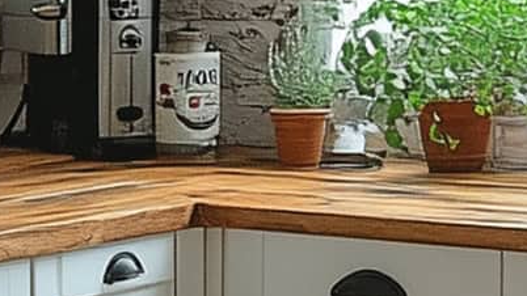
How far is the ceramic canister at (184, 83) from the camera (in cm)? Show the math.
Edges: (188, 27), (188, 152)
Actual size ~ 20.9 cm
Size in pixels = 152 - 27 = 125 px
Focal length ~ 2880 px
Depth = focal length * actual size / size in pixels = 2880 * 20.9 / 125 = 481.5 cm
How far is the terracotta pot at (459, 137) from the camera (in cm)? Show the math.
Edges: (454, 99), (454, 175)
Actual size ~ 12.1 cm
Size in pixels = 175 - 99 = 76 px
Depth = focal length * actual size / size in pixels = 2880 * 12.1 / 76 = 458.5 cm
